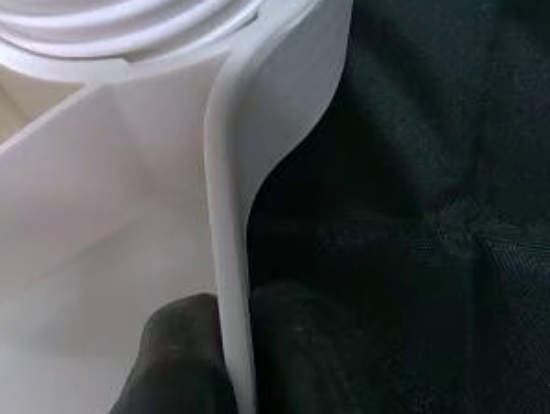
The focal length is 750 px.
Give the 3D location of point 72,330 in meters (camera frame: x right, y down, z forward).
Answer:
(-0.035, 0.021, 0.124)

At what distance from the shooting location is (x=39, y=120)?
0.308 feet

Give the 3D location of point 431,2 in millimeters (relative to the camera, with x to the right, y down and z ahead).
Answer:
(27, -36, 138)

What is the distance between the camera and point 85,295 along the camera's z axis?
126 mm

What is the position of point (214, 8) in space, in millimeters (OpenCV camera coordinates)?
(-7, -23, 87)

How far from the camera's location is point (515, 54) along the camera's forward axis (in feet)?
0.43

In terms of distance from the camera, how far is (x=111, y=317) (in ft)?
0.40

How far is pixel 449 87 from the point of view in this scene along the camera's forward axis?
0.430 ft

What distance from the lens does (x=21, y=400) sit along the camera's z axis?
12.1 centimetres

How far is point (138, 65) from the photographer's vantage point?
0.09 m

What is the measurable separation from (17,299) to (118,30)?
0.07 m

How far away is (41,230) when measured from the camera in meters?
0.12

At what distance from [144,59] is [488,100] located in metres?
0.06

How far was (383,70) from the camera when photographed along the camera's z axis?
0.439 feet

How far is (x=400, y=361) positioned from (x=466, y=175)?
0.03 metres

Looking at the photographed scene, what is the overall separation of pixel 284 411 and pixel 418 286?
5.7cm
